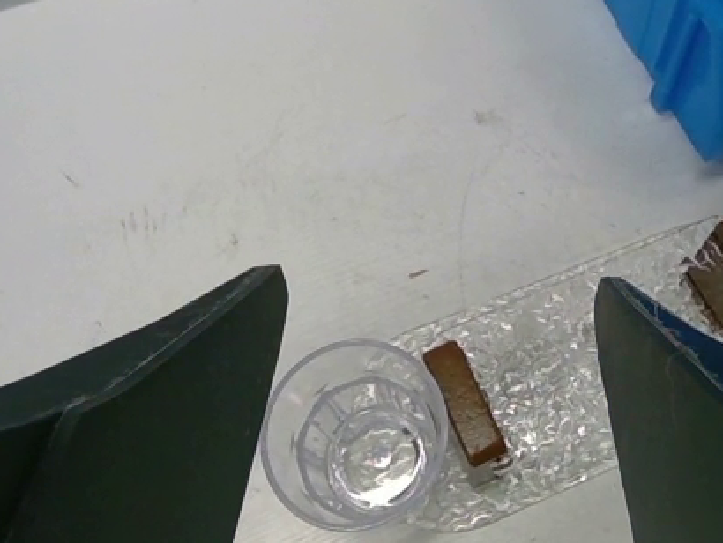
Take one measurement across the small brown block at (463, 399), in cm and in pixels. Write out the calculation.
Physical span: about 5.8 cm
Endpoints: (440, 346), (491, 463)
Apparent span = sqrt((491 - 440)^2 + (463 - 346)^2) = 128 px
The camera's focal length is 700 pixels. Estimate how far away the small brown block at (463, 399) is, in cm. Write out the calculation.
Distance from the camera = focal length * physical span / apparent span = 700 * 5.8 / 128 = 31.7 cm
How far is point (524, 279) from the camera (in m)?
0.438
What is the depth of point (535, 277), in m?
0.439
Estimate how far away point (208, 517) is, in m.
0.109
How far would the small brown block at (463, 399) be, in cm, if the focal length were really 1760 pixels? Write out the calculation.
Distance from the camera = focal length * physical span / apparent span = 1760 * 5.8 / 128 = 79.8 cm
